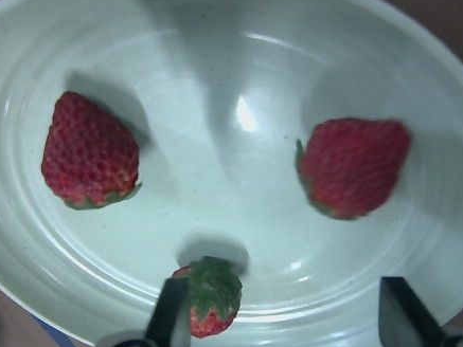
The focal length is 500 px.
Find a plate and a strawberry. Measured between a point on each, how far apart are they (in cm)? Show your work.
Plate: pixel (221, 53), depth ≈ 14.5 cm
Strawberry: pixel (89, 164), depth ≈ 15.3 cm
Gap in the image plane ≈ 5.2 cm
Depth gap = 15.3 - 14.5 = 0.8 cm
Total distance = √(gap in the image plane² + depth gap²) = √(5.2² + 0.8²) = 5.3 cm
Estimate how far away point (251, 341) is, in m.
0.237
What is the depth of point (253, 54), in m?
0.144
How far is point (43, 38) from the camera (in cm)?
13.8
